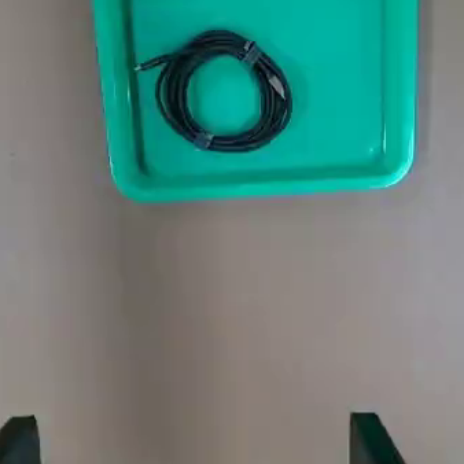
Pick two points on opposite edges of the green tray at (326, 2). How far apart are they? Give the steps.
Actual size ≈ 33.5 cm
Edges: (101, 74), (416, 56)
Size in pixels = √((416 − 101)² + (74 − 56)²) = 316 px
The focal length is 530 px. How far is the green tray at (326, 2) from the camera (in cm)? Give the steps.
Depth = focal length × actual size ÷ size in pixels = 530 × 33.5 ÷ 316 = 56.2 cm
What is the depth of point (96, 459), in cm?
70.0
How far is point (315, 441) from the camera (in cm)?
69.3
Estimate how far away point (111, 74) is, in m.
0.564
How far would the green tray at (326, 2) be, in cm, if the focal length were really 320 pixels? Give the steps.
Depth = focal length × actual size ÷ size in pixels = 320 × 33.5 ÷ 316 = 33.9 cm
